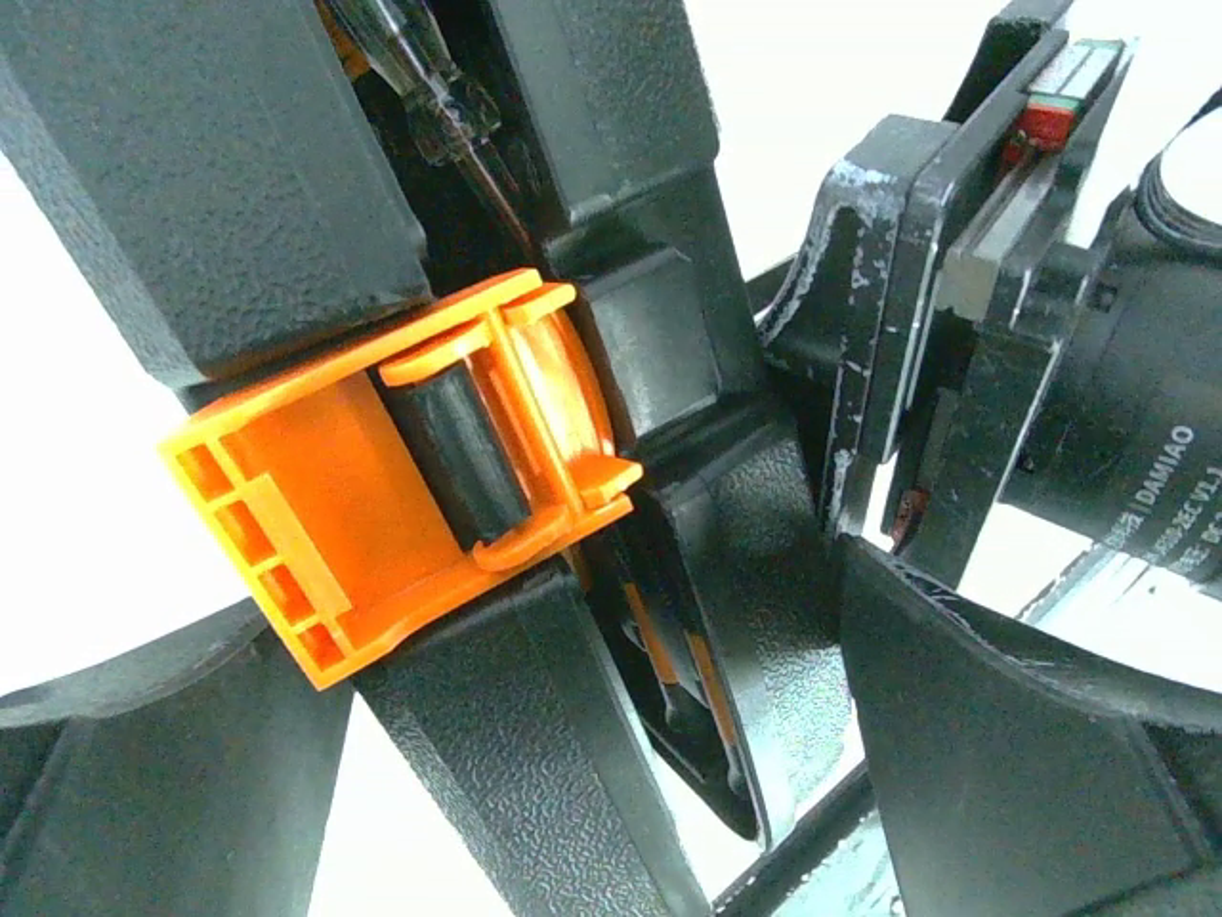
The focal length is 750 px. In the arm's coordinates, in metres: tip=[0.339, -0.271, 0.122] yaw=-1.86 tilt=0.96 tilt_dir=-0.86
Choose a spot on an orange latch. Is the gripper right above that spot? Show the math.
Orange latch: at (363, 514)
Spot straight below the gripper: (608, 553)
Error right in the image ≈ -0.059 m
Error up in the image ≈ 0.020 m
Image right, in the arm's axes = (cos(yaw), sin(yaw)) = (cos(-1.86), sin(-1.86)) = (-0.285, -0.958)
Image up, in the arm's axes = (-sin(yaw), cos(yaw)) = (0.958, -0.285)
Move = error right * image right + error up * image up = -0.059 * (-0.285, -0.958) + 0.020 * (0.958, -0.285) = (0.036, 0.051) m
New position = tip + move = (0.339, -0.271) + (0.036, 0.051) = (0.375, -0.220) m
Length of the move = sqrt(0.036^2 + 0.051^2) = 0.062 m
Lined up (within 0.02 m)? 0.062 >= 0.02, so no
